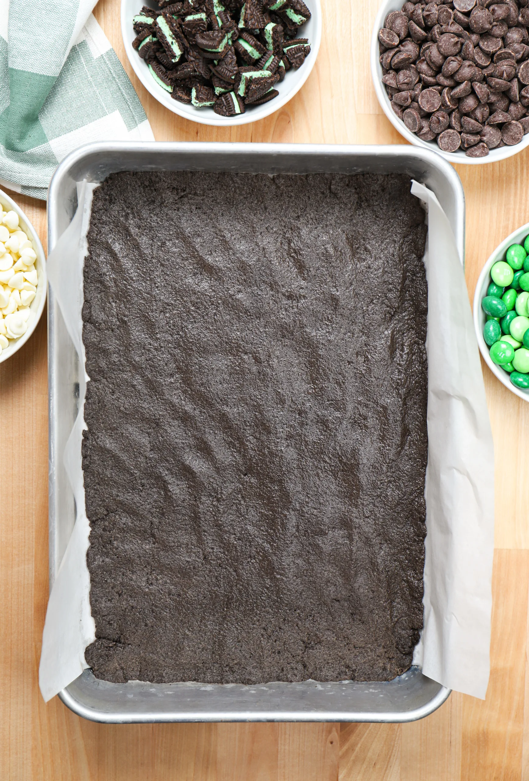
Based on the photo, the length of the chocolate cookie crust is estimated at 32 centimetres.
The real-world width of the chocolate cookie crust is close to 22 centimetres.
The breadth of the metal baking pan at [63, 415] is about 28 centimetres.
The metal baking pan at [63, 415] is at a depth of 46 centimetres.
The estimated depth of the chocolate cookie crust from the camera is 47 centimetres.
